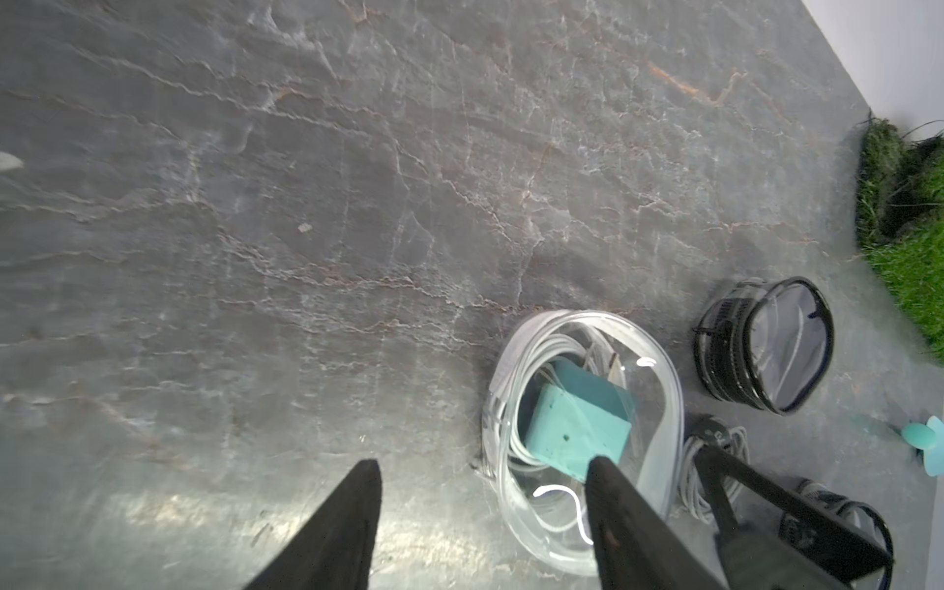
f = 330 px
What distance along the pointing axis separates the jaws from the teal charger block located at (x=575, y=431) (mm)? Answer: ~49 millimeters
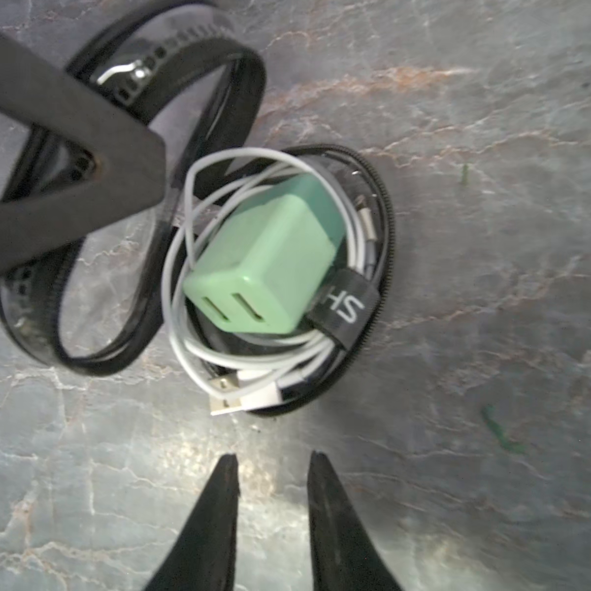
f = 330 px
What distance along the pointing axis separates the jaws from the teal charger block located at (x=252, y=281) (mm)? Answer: ~18 millimeters
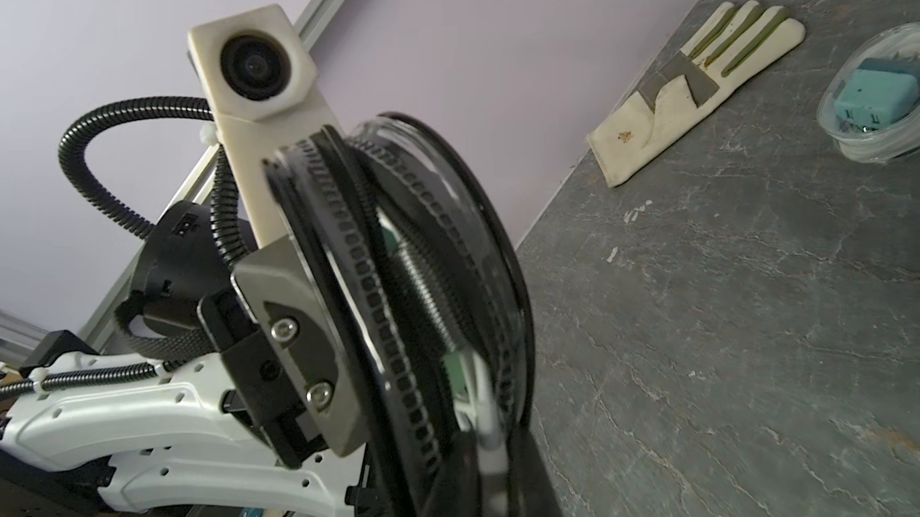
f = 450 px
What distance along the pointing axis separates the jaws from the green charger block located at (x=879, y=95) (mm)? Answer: ~280 millimeters
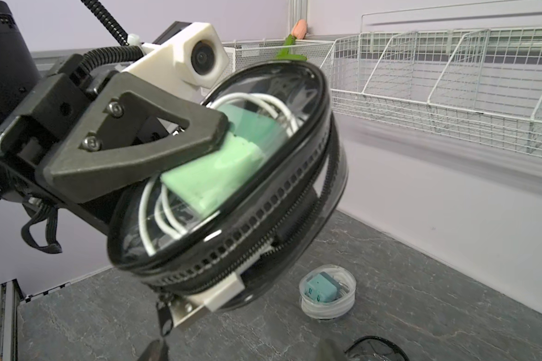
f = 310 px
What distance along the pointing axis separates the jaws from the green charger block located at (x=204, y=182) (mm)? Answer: ~39 millimeters
